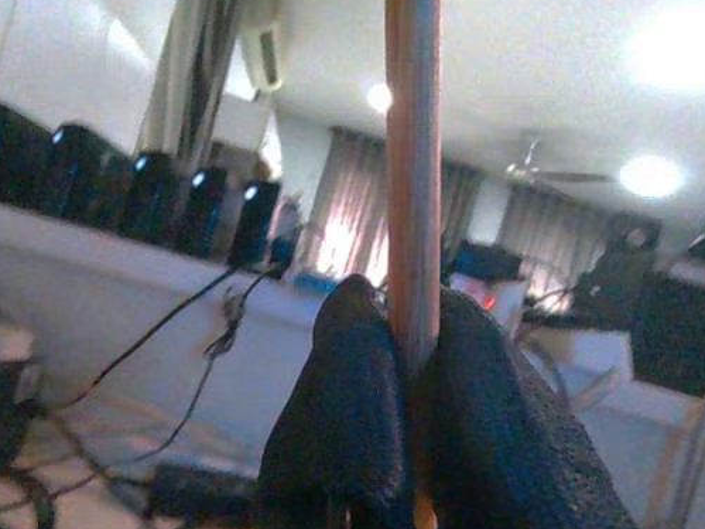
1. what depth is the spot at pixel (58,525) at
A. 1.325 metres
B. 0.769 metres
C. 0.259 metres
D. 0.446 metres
D
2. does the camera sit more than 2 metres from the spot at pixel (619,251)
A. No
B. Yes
A
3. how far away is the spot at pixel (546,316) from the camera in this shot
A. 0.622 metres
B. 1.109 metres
A
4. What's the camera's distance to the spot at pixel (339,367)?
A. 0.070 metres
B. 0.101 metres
A
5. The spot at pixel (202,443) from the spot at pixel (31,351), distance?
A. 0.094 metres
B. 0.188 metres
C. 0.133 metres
B
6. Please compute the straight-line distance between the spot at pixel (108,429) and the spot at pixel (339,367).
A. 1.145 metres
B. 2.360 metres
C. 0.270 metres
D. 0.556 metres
D
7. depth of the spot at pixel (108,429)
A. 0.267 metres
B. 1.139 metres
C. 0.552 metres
C
